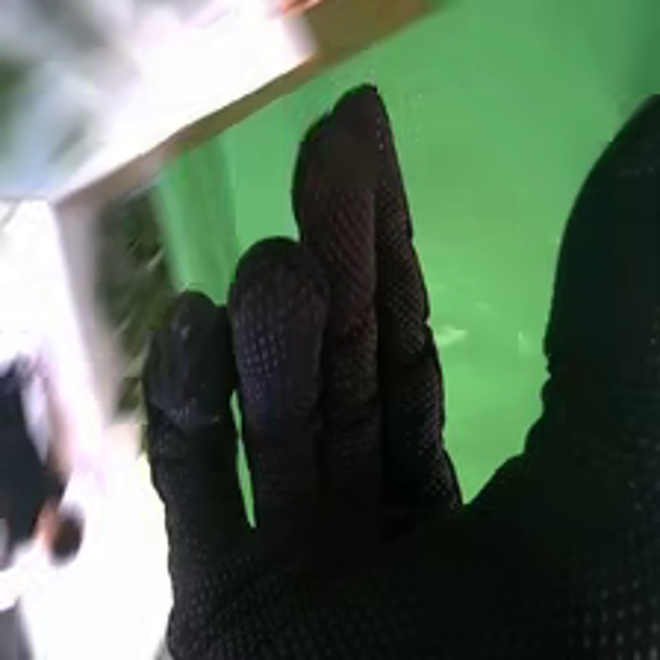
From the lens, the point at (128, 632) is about 2791mm away.
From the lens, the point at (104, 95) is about 235mm away.
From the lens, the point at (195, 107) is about 305mm away.
